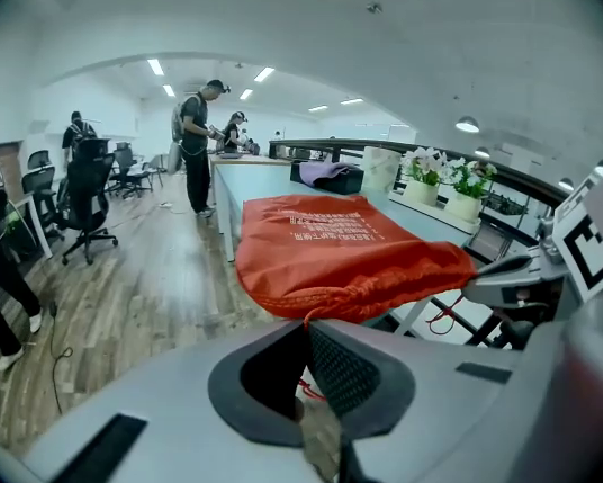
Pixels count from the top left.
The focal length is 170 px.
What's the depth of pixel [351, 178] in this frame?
52.2 centimeters
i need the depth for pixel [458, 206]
37.8 centimeters
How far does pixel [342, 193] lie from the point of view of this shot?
52.0 centimeters
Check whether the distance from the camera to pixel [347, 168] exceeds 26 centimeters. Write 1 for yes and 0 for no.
1
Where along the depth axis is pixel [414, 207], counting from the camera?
48.2 centimeters
